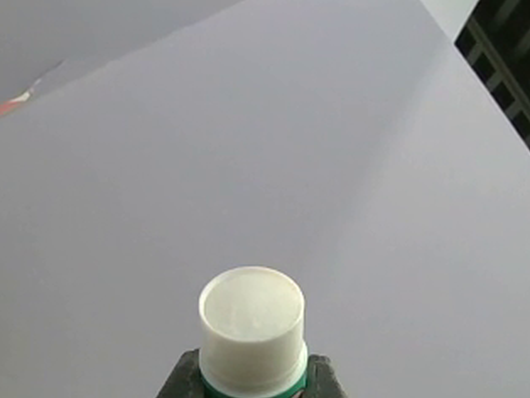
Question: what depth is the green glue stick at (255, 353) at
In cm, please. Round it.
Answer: 11 cm

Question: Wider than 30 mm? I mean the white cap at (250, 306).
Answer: no

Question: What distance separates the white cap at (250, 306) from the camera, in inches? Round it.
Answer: 5 in

